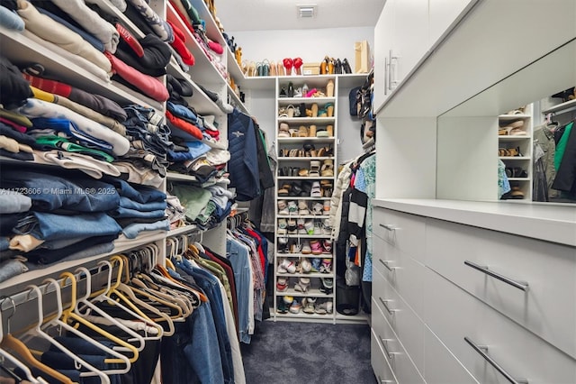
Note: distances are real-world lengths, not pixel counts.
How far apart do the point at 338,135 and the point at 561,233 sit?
2.29 metres

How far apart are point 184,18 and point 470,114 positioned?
156 centimetres

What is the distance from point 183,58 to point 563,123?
153 cm

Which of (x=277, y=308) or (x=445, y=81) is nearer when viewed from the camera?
(x=445, y=81)

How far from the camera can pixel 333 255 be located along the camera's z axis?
229 centimetres

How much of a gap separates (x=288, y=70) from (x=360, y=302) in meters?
2.33

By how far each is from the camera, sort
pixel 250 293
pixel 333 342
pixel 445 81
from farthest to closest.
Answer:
pixel 333 342, pixel 250 293, pixel 445 81

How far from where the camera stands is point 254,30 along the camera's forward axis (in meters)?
2.64

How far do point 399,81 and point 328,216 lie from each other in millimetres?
1343

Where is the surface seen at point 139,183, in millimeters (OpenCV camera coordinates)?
(-462, -27, 779)

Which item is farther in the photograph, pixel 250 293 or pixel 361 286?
pixel 361 286

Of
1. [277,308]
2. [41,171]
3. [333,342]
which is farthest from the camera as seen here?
[277,308]

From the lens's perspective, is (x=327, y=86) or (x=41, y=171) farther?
(x=327, y=86)

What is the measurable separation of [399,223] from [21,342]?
1.22m

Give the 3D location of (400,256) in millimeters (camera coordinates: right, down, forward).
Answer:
(494, 284, 1100)

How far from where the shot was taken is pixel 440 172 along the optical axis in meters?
1.53

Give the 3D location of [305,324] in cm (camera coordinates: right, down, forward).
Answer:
(16, 119, 225)

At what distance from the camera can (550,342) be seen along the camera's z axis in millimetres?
443

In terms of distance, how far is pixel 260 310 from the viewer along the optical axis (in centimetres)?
190

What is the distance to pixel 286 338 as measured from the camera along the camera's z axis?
202cm

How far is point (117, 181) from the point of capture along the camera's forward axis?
684 millimetres

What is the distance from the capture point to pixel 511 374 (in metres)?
0.52

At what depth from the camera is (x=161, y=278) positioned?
870 mm
